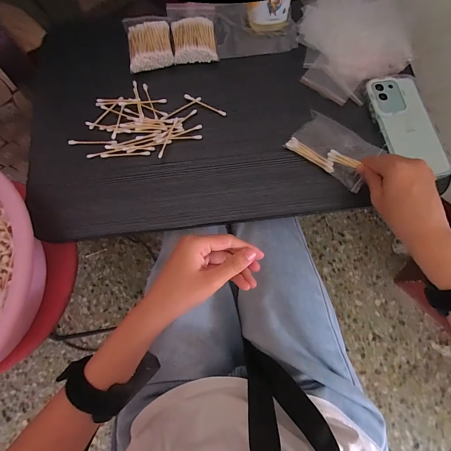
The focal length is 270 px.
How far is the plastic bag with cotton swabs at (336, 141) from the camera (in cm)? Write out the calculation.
Edge pixels: (292, 135), (363, 182)
Physical size ≈ 11.9 cm
Size in the image = √((363 − 292)² + (182 − 135)²) = 85 px
Depth = focal length × physical size ÷ size in the image = 270 × 11.9 ÷ 85 = 37.8 cm
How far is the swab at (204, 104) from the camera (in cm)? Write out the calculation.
Edge pixels: (184, 94), (226, 114)
Physical size ≈ 7.0 cm
Size in the image = √((226 − 184)² + (114 − 94)²) = 47 px
Depth = focal length × physical size ÷ size in the image = 270 × 7.0 ÷ 47 = 40.2 cm
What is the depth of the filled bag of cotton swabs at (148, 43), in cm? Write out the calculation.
Edge pixels: (150, 21), (150, 71)
Physical size ≈ 8.0 cm
Size in the image = 71 − 21 = 50 px
Depth = focal length × physical size ÷ size in the image = 270 × 8.0 ÷ 50 = 43.2 cm
